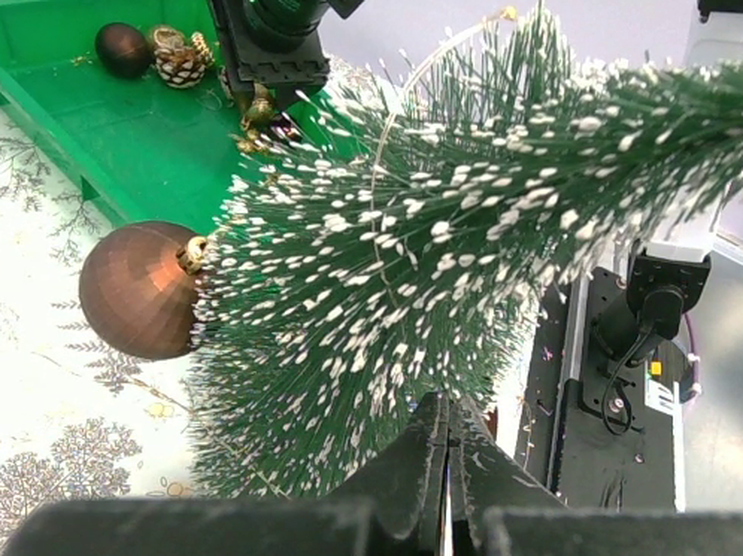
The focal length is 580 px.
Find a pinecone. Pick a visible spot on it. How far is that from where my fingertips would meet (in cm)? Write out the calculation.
Where the fingertips would meet: pixel (446, 408), depth ≈ 14.9 cm
Pinecone: pixel (181, 67), depth ≈ 57.1 cm
Ahead = object depth - fingertip depth = 57.1 - 14.9 = 42.2 cm
Right of the fingertips ≈ -26.9 cm
Down from the fingertips ≈ -28.3 cm
Distance = √(ahead² + right² + down²) = √(42.2² + (-26.9)² + (-28.3)²) = 57.5 cm
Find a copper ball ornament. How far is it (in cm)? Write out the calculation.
Location: (121, 48)
Edge pixels: (109, 69), (137, 31)
Size in the image = √((137 - 109)² + (69 - 31)²) = 47 px
Real size ≈ 4.6 cm
Depth = focal length × real size / size in the image = 580 × 4.6 / 47 = 56.8 cm
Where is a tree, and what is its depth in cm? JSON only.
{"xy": [522, 200], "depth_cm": 12.4}
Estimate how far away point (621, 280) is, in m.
0.664
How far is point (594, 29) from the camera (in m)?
0.688
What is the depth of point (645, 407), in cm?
57.7
